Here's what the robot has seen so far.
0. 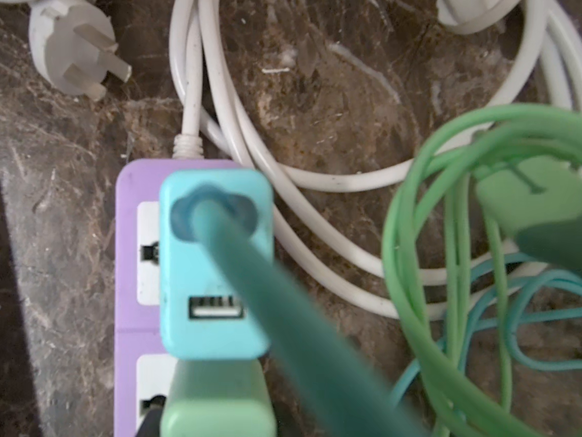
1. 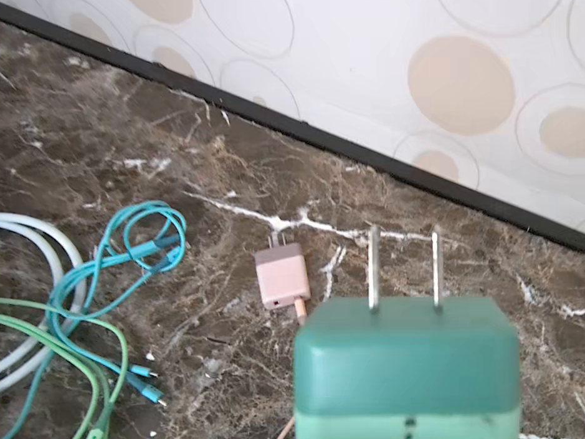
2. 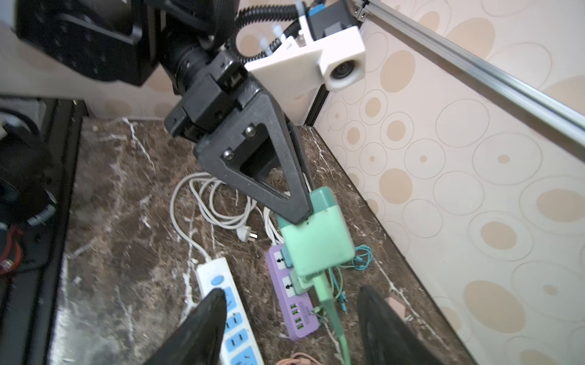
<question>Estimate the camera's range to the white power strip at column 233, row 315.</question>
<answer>approximately 332 mm</answer>
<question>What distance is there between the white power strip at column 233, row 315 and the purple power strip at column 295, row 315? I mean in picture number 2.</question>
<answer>approximately 107 mm</answer>
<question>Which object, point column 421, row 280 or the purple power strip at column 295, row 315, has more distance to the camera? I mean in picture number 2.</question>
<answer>point column 421, row 280</answer>
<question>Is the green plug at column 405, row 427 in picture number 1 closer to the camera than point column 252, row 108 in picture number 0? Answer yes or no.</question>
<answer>yes</answer>
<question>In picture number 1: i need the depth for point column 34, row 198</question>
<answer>approximately 480 mm</answer>
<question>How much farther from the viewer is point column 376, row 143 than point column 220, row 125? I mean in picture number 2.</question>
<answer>approximately 541 mm</answer>
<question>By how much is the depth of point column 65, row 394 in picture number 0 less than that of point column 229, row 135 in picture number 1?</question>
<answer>366 mm</answer>
